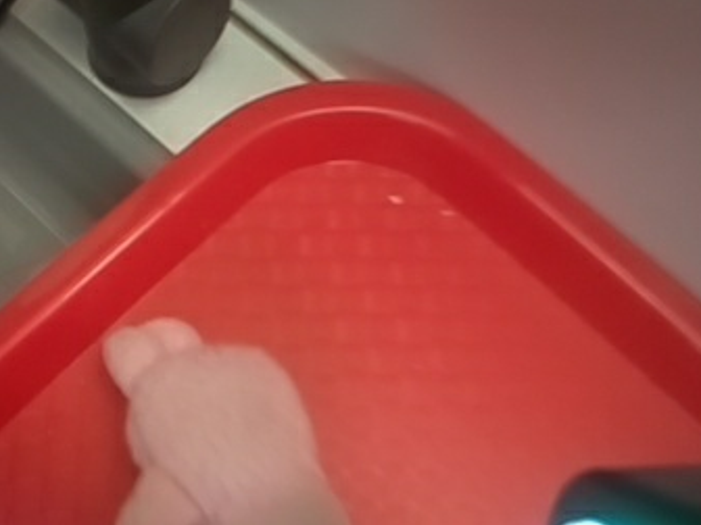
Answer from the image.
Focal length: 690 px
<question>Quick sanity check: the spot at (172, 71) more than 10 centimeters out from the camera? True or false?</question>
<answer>True.</answer>
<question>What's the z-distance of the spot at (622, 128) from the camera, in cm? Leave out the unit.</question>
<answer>17.2</answer>
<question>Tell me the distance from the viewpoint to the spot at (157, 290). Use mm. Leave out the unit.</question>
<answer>172</answer>
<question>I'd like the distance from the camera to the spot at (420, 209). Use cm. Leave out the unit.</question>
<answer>19.3</answer>
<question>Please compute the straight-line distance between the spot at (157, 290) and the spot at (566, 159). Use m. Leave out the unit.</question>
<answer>0.111</answer>
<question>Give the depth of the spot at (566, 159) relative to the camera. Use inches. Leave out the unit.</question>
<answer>7.3</answer>
